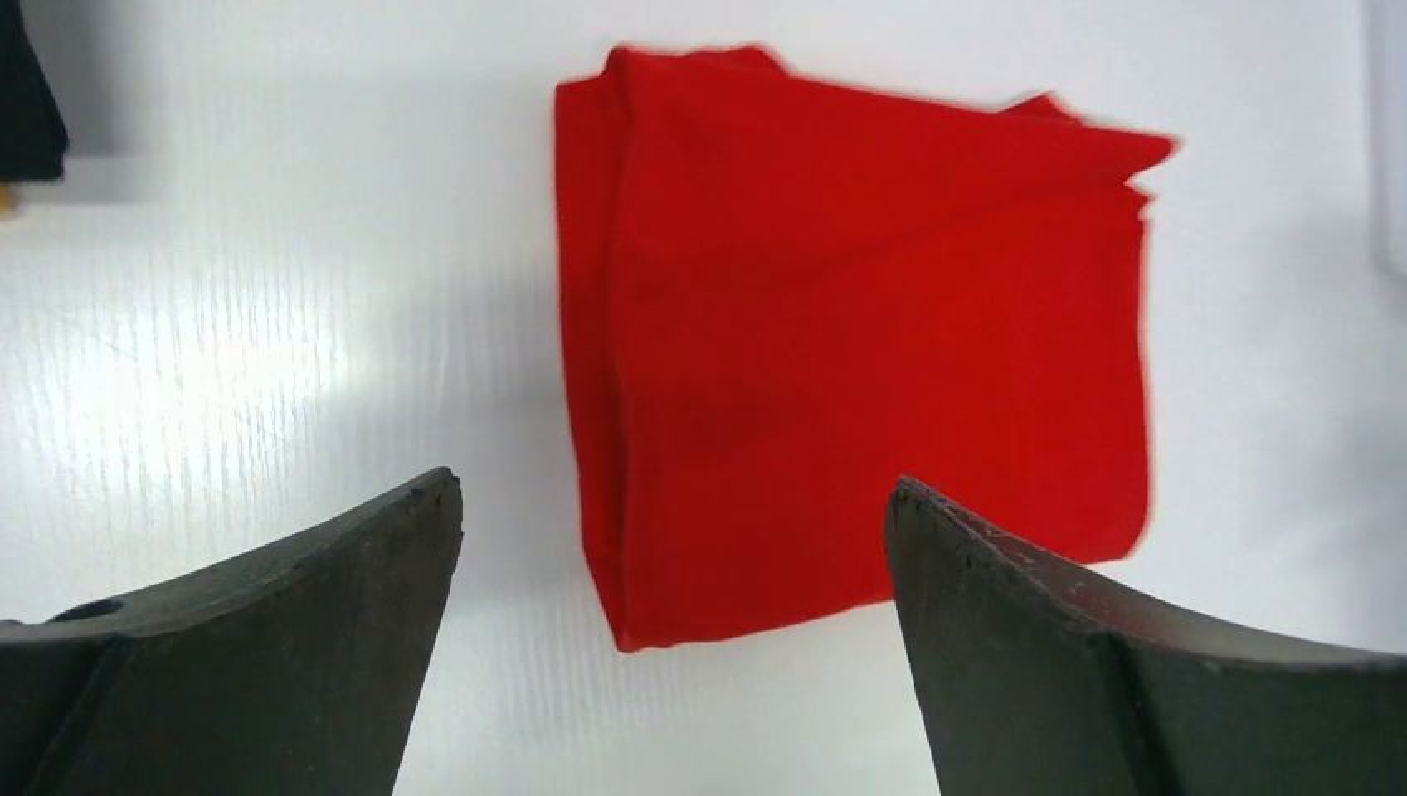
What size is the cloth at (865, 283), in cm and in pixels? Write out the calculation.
Actual size ≈ 20.8 cm
Edge pixels: (863, 92), (869, 602)
Apparent size = √((869 − 863)² + (602 − 92)²) = 510 px
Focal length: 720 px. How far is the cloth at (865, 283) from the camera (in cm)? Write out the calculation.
Distance = focal length × actual size ÷ apparent size = 720 × 20.8 ÷ 510 = 29.4 cm
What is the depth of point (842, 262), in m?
0.289
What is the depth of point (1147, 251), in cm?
35.7
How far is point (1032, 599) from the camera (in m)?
0.084
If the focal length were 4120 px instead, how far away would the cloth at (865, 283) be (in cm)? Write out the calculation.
Distance = focal length × actual size ÷ apparent size = 4120 × 20.8 ÷ 510 = 168.0 cm
